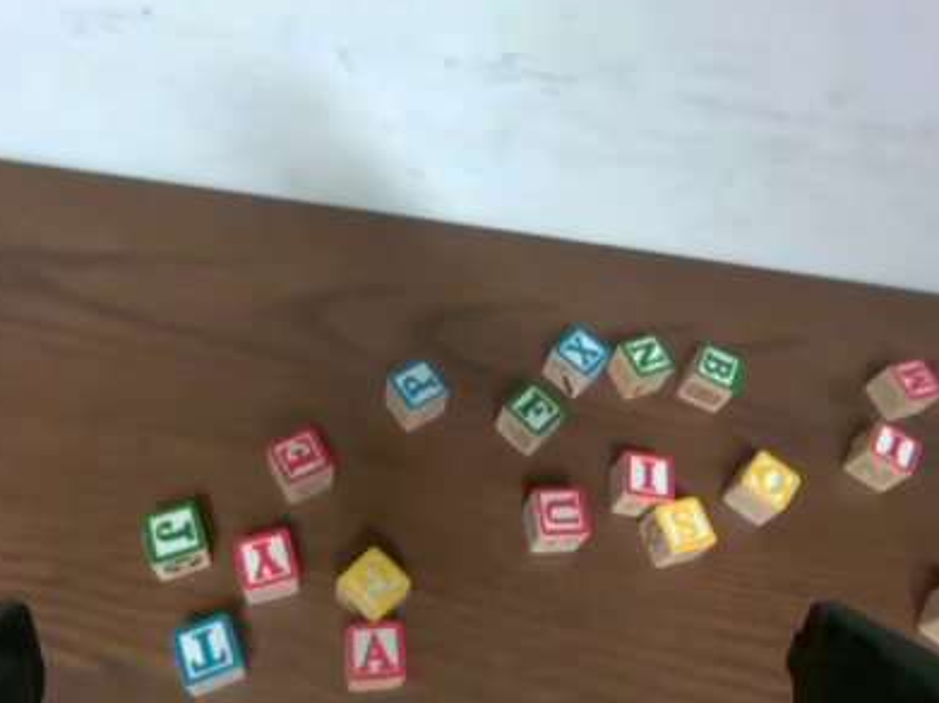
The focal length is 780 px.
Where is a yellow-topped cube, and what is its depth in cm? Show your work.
Position in the image: (371, 584)
Edge pixels: (351, 608), (395, 564)
Apparent size = √((395 − 351)² + (608 − 564)²) = 62 px
Physical size ≈ 3.4 cm
Distance from the camera = focal length × physical size ÷ apparent size = 780 × 3.4 ÷ 62 = 42.8 cm
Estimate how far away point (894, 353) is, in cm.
58.5
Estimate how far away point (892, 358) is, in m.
0.584
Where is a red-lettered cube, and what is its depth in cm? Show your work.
Position in the image: (265, 550)
Edge pixels: (259, 533), (275, 598)
Apparent size = √((275 − 259)² + (598 − 533)²) = 67 px
Physical size ≈ 3.7 cm
Distance from the camera = focal length × physical size ÷ apparent size = 780 × 3.7 ÷ 67 = 43.1 cm
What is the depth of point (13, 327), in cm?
52.1
